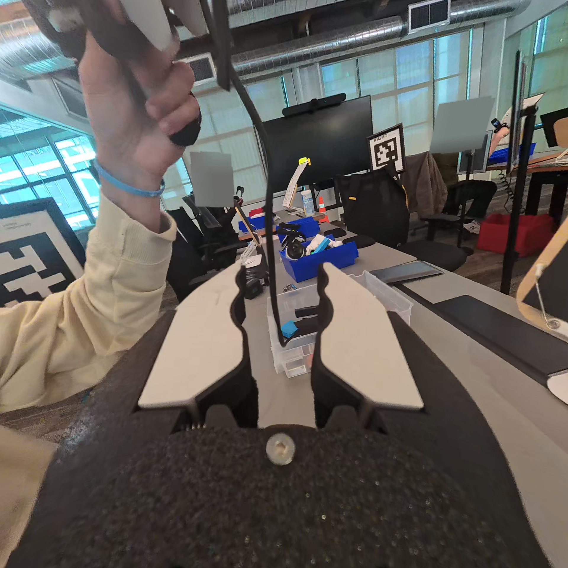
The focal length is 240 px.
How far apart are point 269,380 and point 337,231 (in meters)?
1.245

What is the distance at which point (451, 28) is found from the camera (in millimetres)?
4051

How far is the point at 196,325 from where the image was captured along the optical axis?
0.085m

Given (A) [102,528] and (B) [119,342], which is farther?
(B) [119,342]

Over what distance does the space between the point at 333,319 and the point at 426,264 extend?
2.822 feet

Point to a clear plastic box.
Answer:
(396,298)

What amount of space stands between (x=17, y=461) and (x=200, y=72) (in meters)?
4.801

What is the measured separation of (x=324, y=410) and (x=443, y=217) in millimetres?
1516

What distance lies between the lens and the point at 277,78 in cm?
440.9

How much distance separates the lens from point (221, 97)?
4.463 meters

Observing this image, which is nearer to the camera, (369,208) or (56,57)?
(369,208)

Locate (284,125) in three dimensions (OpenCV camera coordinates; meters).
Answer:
(0.011, -2.307, 3.464)

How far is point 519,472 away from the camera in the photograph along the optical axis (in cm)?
28.4

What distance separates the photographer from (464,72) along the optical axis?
15.651 ft

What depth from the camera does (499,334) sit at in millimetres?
478

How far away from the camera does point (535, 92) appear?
4786mm

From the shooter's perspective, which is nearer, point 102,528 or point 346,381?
point 102,528

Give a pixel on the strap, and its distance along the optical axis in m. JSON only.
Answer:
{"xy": [270, 215], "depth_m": 0.192}

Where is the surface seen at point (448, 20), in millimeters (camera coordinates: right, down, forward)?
(2546, -4074, 3685)
